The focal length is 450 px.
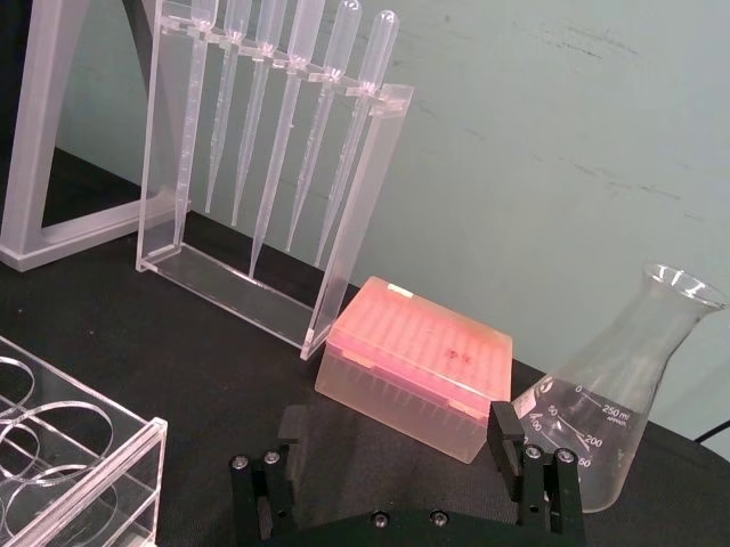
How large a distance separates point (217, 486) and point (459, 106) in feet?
1.82

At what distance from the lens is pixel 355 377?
0.924ft

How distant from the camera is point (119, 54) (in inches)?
29.81

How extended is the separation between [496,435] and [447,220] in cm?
55.9

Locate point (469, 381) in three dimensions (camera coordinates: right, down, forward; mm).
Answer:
(62, 64, 267)

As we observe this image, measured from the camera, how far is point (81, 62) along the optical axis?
0.78m

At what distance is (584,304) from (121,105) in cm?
84.7

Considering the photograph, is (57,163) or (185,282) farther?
(57,163)

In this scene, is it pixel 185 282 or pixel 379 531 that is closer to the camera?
pixel 379 531

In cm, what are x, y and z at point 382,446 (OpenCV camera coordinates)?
(1.1, 10.5, 27.4)

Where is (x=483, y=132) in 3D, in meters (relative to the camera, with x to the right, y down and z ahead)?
(0.163, -0.195, 0.616)

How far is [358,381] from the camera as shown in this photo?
28.2 centimetres

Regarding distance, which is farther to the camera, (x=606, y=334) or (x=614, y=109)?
(x=614, y=109)

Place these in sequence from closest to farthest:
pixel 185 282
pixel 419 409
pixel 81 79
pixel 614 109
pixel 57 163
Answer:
pixel 419 409, pixel 185 282, pixel 57 163, pixel 614 109, pixel 81 79

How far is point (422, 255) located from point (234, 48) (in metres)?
0.50

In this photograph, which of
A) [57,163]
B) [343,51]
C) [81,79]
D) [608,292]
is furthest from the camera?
[81,79]

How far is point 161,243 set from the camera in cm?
35.9

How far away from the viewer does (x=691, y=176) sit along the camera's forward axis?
0.55 meters

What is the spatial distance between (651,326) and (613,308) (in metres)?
0.46

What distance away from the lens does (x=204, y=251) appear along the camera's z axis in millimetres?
405

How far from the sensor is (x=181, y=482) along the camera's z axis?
217mm

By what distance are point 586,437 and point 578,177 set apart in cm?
43.9

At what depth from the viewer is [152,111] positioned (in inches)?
11.42
